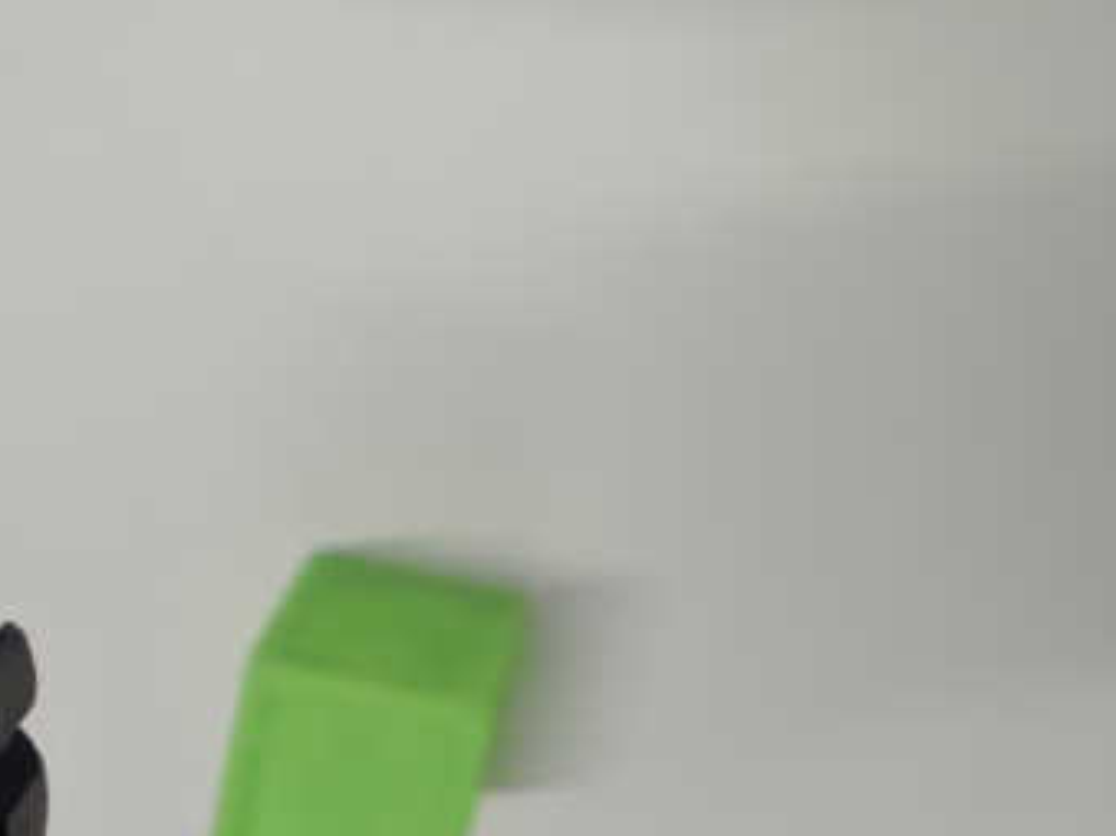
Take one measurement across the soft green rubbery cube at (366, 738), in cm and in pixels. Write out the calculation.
Actual span ≈ 4.9 cm
Opposite edges: (240, 708), (484, 766)
Apparent span = √((484 − 240)² + (766 − 708)²) = 251 px
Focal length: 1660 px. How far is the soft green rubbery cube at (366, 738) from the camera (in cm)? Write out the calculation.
Distance from the camera = focal length × actual span / apparent span = 1660 × 4.9 / 251 = 32.4 cm
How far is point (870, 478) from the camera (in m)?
0.38
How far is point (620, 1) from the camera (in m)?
0.35
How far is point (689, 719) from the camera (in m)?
0.39
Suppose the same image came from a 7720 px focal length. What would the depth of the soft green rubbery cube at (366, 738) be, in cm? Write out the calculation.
Distance from the camera = focal length × actual span / apparent span = 7720 × 4.9 / 251 = 150.7 cm
